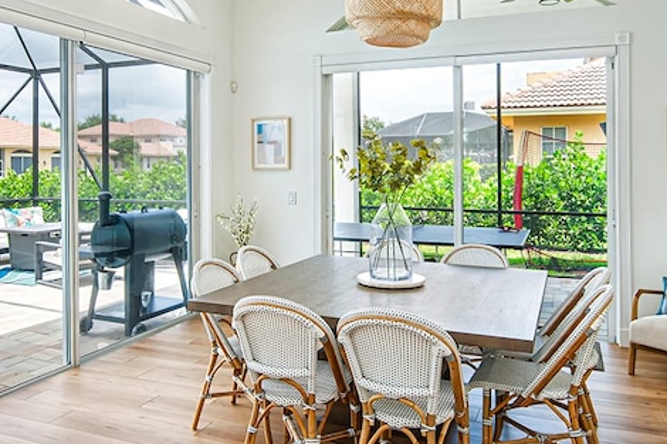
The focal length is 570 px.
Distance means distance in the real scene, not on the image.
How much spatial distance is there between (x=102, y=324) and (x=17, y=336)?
67 centimetres

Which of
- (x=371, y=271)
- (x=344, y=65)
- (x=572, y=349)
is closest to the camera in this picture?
(x=572, y=349)

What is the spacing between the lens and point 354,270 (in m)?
3.50

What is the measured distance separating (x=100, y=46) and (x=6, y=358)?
7.11 ft

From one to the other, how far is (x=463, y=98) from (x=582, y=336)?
3.05m

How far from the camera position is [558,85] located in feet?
15.2

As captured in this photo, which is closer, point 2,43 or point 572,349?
point 572,349

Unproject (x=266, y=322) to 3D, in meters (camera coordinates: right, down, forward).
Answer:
(-0.26, 0.39, 2.26)

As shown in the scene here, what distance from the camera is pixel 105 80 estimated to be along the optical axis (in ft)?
13.7

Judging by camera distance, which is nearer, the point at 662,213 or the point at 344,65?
the point at 662,213

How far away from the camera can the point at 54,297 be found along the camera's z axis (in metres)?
3.88

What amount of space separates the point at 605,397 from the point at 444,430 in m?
1.77

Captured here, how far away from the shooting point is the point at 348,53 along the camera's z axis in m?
5.13

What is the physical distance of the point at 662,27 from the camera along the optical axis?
424cm

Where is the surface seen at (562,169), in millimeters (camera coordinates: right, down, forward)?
(1867, -430, 4669)

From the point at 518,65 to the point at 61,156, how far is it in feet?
11.7

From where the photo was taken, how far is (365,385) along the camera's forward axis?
2143 millimetres

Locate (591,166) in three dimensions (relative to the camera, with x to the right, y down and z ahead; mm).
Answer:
(2076, -449, 4618)

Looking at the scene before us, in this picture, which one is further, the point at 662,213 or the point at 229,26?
the point at 229,26

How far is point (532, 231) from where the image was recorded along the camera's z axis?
4.80 metres

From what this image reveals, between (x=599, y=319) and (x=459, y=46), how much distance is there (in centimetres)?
311

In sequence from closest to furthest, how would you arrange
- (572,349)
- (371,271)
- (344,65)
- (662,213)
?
(572,349) → (371,271) → (662,213) → (344,65)

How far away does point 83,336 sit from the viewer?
4.11 metres
